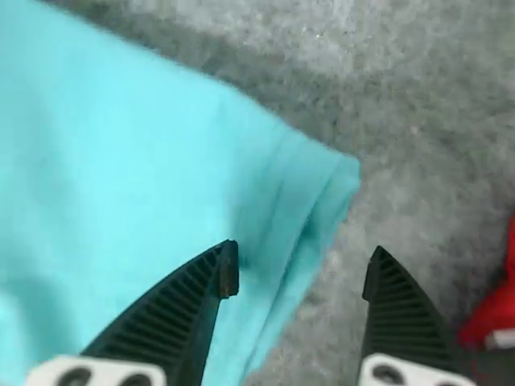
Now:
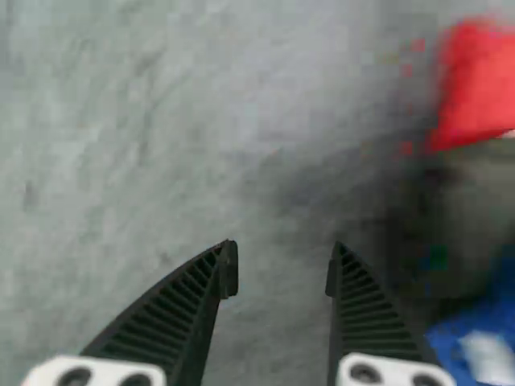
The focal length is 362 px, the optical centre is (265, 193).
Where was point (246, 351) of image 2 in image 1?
out of view
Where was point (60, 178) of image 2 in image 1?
hidden
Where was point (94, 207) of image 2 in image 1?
hidden
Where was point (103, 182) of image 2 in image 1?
hidden
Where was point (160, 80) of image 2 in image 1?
hidden
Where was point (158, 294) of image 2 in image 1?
on the gripper
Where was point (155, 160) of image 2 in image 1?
hidden
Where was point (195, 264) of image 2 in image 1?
on the gripper
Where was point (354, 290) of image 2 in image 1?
on the gripper
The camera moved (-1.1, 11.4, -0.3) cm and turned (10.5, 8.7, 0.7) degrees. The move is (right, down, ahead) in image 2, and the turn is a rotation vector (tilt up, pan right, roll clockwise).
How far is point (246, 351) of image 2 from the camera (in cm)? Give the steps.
Same point in image 1: out of view, so can't triangulate
Depth by eye ≈ 18.3 cm
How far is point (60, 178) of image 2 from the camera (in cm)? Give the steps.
Same point in image 1: hidden, so can't triangulate
Depth by eye ≈ 15.8 cm
